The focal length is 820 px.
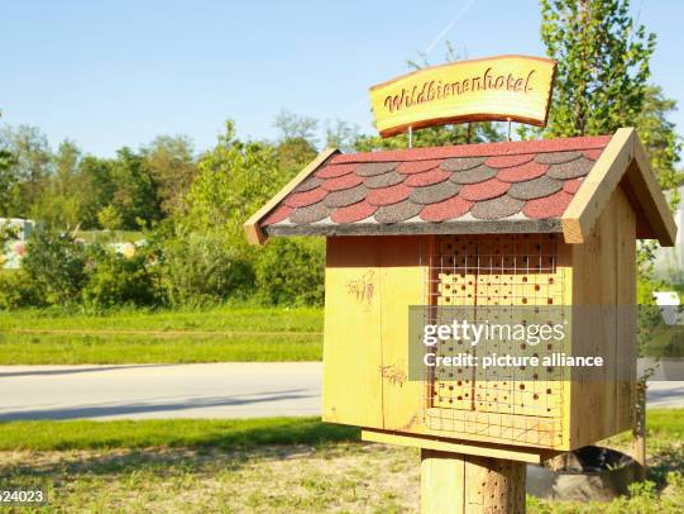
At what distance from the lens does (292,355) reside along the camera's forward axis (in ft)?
45.7

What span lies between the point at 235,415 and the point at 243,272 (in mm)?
11458

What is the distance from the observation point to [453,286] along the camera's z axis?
334 cm

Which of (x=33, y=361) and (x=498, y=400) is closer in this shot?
(x=498, y=400)

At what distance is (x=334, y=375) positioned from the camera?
3598 millimetres

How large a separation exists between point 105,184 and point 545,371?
6168cm

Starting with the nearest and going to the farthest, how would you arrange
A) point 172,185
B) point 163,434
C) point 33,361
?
point 163,434 → point 33,361 → point 172,185

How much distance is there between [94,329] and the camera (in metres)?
16.2

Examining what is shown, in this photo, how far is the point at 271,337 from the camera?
15.7 m

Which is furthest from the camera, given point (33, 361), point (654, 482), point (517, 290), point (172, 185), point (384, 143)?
point (172, 185)

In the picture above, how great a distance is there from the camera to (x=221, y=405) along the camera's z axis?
33.6 feet

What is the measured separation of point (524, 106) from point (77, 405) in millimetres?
8150

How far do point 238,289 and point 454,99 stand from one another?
17384 millimetres

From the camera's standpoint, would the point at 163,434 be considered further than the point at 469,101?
Yes

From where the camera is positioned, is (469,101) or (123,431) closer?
(469,101)

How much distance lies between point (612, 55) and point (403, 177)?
3997 millimetres

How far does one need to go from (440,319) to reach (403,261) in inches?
11.3

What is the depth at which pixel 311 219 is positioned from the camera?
3.43m

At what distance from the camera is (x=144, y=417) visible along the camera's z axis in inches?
374

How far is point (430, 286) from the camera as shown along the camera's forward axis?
3347 millimetres

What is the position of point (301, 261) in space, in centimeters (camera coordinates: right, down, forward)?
(-101, 11, 2045)

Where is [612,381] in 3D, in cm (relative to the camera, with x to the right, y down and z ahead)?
(112, 52, 340)

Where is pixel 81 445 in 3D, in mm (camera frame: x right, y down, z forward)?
(-2576, 1857, 8068)
